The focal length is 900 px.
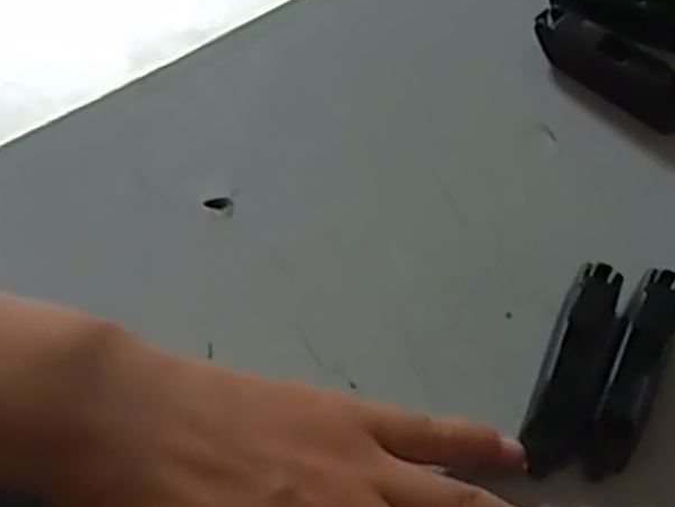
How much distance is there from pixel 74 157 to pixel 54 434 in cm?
14.4

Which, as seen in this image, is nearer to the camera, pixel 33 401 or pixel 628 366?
pixel 33 401

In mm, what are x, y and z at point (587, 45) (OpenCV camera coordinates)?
(100, -83, 354)

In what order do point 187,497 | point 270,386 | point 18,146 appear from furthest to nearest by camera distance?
point 18,146, point 270,386, point 187,497

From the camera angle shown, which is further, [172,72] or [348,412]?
[172,72]

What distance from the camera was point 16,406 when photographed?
0.831 feet

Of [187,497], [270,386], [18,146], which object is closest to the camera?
[187,497]

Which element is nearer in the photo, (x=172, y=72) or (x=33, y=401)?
(x=33, y=401)

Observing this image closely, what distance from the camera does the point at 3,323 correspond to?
0.868ft

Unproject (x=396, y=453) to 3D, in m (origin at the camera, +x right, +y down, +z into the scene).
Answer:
(0.018, 0.060, 0.267)

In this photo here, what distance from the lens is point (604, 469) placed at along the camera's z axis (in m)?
0.286

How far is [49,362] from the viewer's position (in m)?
0.257

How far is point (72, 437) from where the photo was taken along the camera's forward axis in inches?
9.85

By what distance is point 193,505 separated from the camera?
0.807 feet

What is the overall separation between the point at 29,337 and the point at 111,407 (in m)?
0.033

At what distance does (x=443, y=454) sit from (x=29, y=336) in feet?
0.419

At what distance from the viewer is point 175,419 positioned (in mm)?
257

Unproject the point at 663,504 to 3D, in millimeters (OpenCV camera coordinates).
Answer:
(105, 81, 284)

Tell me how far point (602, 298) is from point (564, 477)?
0.202 feet

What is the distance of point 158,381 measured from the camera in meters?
0.261

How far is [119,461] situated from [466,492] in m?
0.099

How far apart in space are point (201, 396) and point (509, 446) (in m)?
0.098

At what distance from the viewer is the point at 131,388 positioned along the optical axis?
0.843 ft
